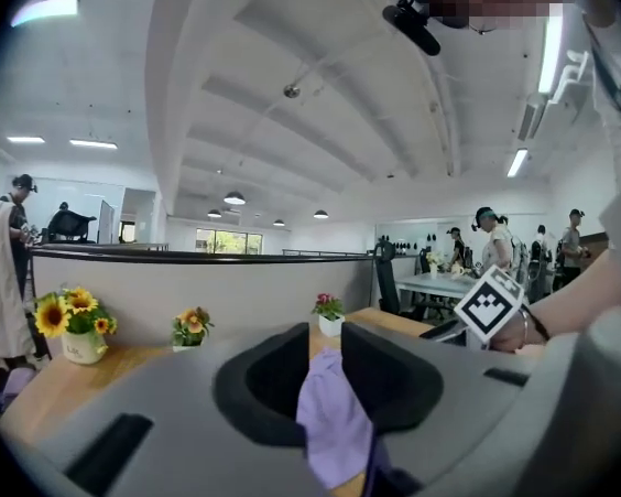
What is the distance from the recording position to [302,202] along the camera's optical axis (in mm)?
6608

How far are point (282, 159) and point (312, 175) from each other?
3.929ft

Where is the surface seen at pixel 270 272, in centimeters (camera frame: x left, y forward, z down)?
(16.6, 67.7, 10.0)

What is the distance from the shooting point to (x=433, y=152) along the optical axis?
10.621 ft

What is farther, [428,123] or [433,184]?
[433,184]

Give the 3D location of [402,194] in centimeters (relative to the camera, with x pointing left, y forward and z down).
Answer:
(-307.3, 491.5, -181.6)

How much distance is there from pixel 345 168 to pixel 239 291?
16.944 feet

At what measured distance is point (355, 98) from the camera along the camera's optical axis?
85.68 inches

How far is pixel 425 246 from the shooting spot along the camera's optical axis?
5.21 metres

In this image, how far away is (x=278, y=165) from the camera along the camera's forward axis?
14.651ft

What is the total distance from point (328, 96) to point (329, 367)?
354.2 cm

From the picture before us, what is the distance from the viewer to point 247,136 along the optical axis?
3304 millimetres

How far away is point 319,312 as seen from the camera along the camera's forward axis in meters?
0.55

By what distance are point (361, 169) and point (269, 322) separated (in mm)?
5310

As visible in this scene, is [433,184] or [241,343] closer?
[241,343]

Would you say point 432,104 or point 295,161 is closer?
point 432,104

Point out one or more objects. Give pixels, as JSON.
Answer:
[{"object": "shirt", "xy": [334, 414]}]

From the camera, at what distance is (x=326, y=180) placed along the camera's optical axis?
5.58m
